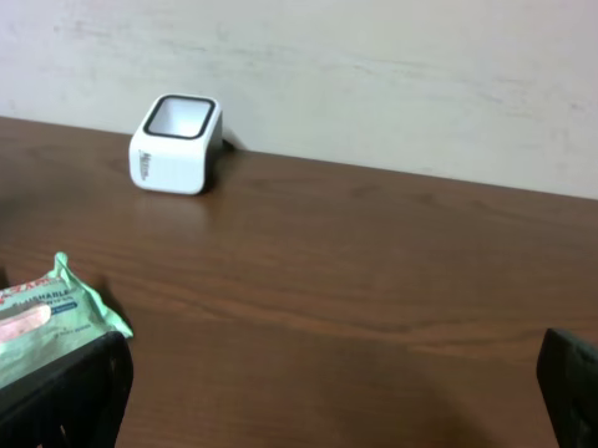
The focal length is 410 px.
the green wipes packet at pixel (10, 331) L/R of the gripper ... left
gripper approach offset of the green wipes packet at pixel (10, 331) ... 12.3 cm
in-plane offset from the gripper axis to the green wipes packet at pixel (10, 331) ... left: 19.7 cm; down: 9.3 cm
